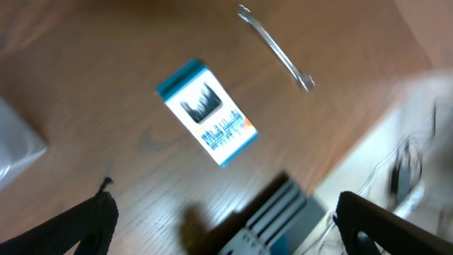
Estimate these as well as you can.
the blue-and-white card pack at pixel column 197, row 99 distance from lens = 32 centimeters
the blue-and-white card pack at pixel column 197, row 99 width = 7 centimeters
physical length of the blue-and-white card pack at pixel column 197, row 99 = 15 centimeters
